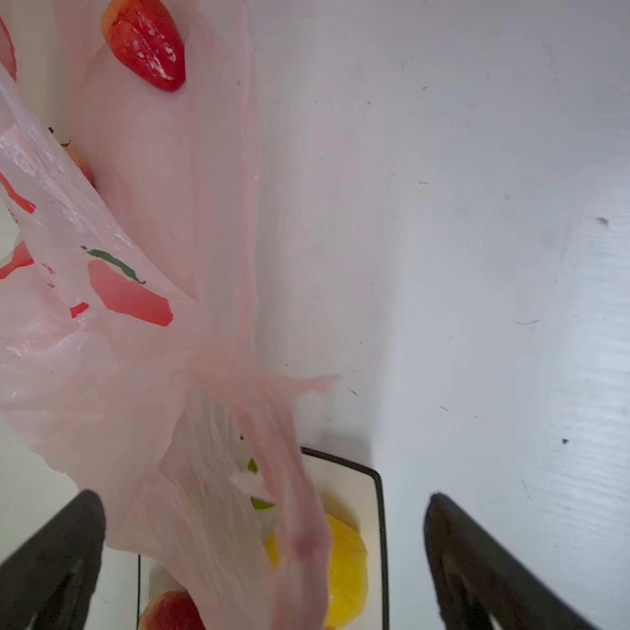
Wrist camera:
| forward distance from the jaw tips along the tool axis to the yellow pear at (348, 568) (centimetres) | 5.1 |
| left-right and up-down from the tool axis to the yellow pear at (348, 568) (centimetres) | right 4.6; down 11.2 |
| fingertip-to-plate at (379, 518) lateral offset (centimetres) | right 7.1 |
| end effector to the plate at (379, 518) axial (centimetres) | 7.7 |
